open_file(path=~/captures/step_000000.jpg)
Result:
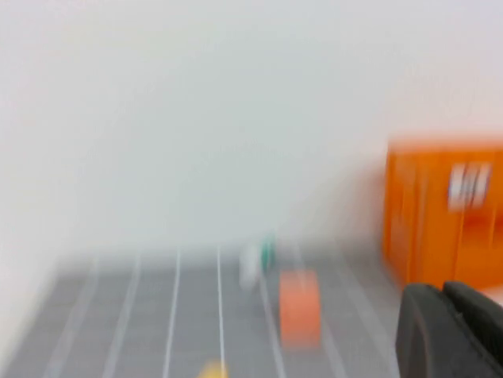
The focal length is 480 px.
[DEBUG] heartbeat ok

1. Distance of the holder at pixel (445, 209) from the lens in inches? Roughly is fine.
about 17 in
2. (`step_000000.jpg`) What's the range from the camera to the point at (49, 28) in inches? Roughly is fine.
about 19 in
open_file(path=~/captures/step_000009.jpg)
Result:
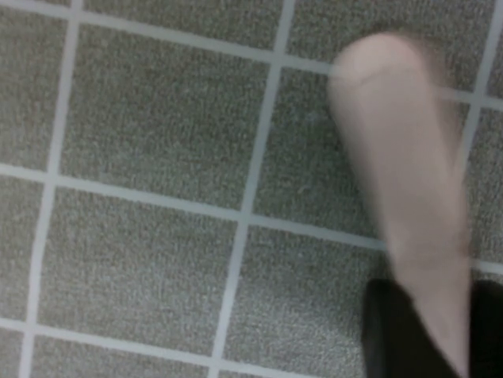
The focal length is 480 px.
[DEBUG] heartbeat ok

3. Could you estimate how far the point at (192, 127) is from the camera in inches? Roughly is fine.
about 5 in
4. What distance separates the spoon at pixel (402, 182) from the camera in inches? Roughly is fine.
about 5 in
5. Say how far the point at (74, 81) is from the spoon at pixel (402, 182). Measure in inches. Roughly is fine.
about 3 in
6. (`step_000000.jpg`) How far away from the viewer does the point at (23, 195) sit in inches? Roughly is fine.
about 22 in
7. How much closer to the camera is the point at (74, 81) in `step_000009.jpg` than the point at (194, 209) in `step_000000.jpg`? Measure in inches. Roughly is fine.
18 in
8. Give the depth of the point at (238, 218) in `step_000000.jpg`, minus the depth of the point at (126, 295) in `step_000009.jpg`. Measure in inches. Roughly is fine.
18 in
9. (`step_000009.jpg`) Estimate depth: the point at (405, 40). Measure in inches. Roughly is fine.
about 5 in
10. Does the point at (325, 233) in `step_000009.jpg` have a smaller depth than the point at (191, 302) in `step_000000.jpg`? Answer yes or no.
yes
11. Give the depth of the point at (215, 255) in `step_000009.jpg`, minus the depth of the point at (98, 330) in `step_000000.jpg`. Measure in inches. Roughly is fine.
-12 in
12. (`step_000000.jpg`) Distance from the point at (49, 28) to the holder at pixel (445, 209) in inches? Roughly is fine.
about 17 in
